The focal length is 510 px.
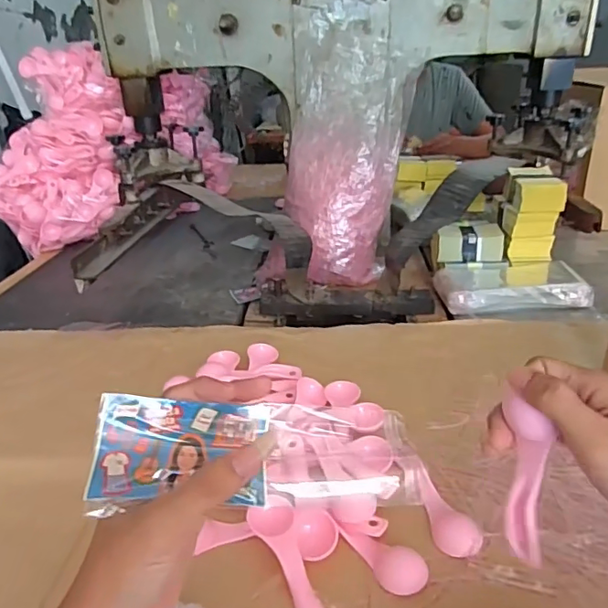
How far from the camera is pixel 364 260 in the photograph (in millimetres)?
770

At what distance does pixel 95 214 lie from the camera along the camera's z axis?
97.2cm

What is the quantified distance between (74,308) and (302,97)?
47.3 centimetres

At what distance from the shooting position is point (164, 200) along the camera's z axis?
0.95 metres

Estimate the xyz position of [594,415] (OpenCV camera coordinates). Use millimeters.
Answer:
(151, 58, 267)

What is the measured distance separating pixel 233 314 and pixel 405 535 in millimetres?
412

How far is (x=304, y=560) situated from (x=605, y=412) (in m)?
0.23

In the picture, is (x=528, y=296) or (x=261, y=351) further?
(x=528, y=296)

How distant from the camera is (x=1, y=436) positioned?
538 millimetres

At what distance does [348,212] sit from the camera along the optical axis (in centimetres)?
73.9

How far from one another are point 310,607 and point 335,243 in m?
0.50

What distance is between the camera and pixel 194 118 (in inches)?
40.95

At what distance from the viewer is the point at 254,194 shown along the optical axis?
4.450 ft

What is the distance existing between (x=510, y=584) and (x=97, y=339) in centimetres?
53.7

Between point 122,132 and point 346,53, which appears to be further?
point 122,132

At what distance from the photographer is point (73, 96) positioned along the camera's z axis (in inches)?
36.85

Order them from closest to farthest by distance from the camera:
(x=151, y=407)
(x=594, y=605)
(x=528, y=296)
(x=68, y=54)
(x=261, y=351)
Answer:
(x=151, y=407) < (x=594, y=605) < (x=261, y=351) < (x=528, y=296) < (x=68, y=54)

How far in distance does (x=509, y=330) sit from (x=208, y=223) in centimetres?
67.3

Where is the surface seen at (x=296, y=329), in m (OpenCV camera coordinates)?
(-0.009, 0.033, 0.663)

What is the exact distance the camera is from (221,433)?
0.30 meters

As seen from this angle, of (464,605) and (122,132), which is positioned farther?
(122,132)

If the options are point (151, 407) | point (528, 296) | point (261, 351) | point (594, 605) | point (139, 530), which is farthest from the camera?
point (528, 296)

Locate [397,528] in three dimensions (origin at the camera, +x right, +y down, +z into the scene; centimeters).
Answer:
(7.1, 17.1, 39.3)
